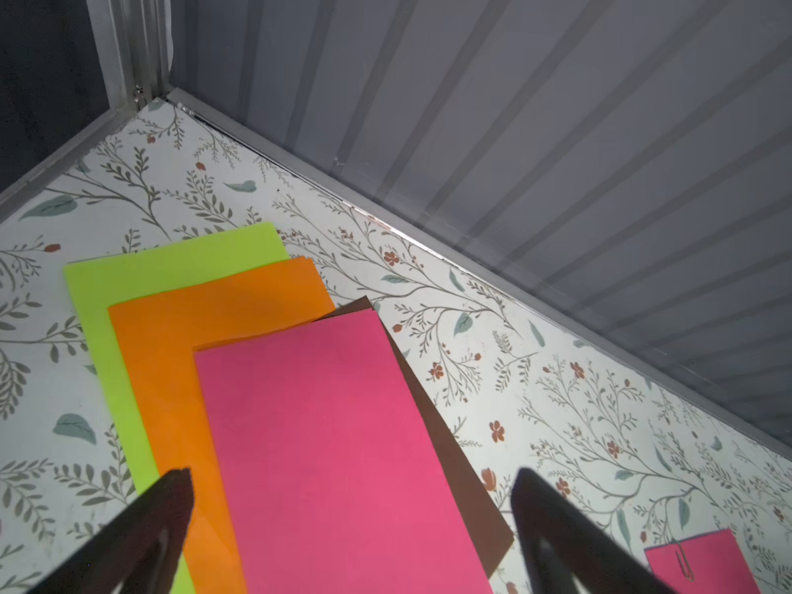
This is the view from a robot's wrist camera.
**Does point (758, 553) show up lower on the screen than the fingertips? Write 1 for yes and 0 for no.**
1.

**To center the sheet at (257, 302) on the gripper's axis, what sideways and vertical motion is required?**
Left by 0.070m / down by 0.033m.

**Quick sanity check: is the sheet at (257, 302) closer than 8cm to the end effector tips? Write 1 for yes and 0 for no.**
0

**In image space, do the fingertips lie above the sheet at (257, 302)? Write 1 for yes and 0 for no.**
0.

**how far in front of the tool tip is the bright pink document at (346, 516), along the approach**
0.070m.

